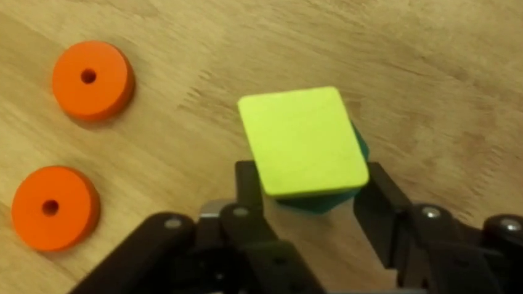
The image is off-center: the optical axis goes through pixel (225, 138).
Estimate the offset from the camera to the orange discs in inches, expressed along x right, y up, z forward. (-2.5, 1.1, 8.3)
